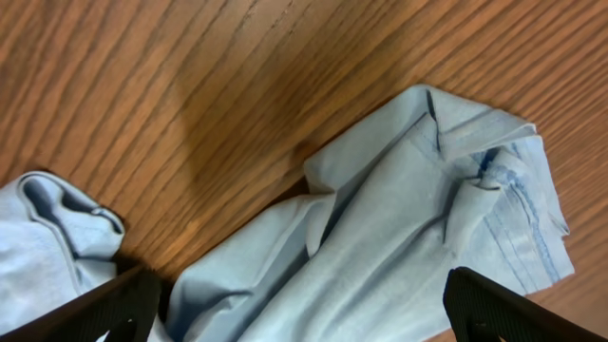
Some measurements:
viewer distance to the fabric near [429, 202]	0.18 meters
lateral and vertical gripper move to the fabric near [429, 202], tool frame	right 0.07 meters, down 0.02 meters
